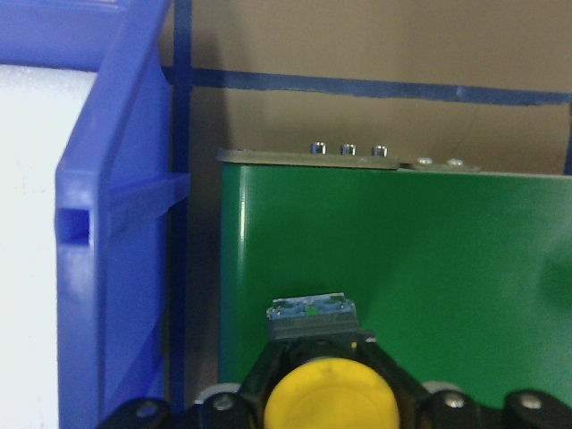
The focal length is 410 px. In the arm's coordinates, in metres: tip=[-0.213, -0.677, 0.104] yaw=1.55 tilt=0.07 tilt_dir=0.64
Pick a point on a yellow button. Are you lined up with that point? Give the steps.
Yellow button: pixel (332, 392)
Spot straight below the gripper: (320, 364)
Error right in the image ≈ -0.001 m
Error up in the image ≈ 0.010 m (measured parallel to the ground, though from here the point appears below the landing spot)
Image right, in the arm's axes = (cos(yaw), sin(yaw)) = (cos(1.55), sin(1.55)) = (0.021, 1.000)
Image up, in the arm's axes = (-sin(yaw), cos(yaw)) = (-1.000, 0.021)
Move = error right · image right + error up · image up = -0.001 · (0.021, 1.000) + 0.010 · (-1.000, 0.021) = (-0.010, -0.001) m
Goal = tip + move = (-0.213, -0.677) + (-0.010, -0.001) = (-0.223, -0.678) m
Length of the move = √((-0.010)² + (-0.001)²) = 0.010 m
Lined up (within 0.02 m)? 0.010 < 0.02, so yes
